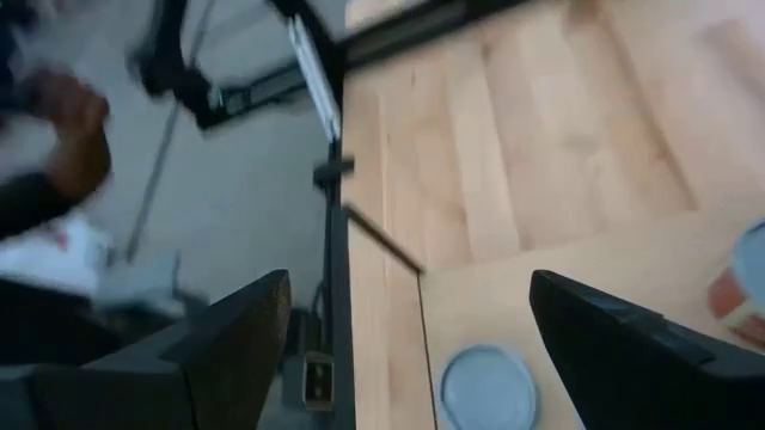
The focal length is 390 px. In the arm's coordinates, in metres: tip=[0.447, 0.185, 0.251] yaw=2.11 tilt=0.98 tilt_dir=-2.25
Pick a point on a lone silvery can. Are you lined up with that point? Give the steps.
Lone silvery can: at (744, 284)
Going straight down, the gripper lands at: (523, 374)
Offset right in the image ~ 0.119 m
Offset up in the image ~ 0.032 m
Image right, in the arm's axes = (cos(yaw), sin(yaw)) = (cos(2.11), sin(2.11)) = (-0.513, 0.858)
Image up, in the arm's axes = (-sin(yaw), cos(yaw)) = (-0.858, -0.513)
Move = offset right * image right + offset up * image up = 0.119 * (-0.513, 0.858) + 0.032 * (-0.858, -0.513) = (-0.089, 0.086) m
Target = tip + move = (0.447, 0.185) + (-0.089, 0.086) = (0.358, 0.271) m
Distance to move = sqrt((-0.089)**2 + 0.086**2) = 0.124 m
Lined up (within 0.02 m)? 0.124 >= 0.02, so no
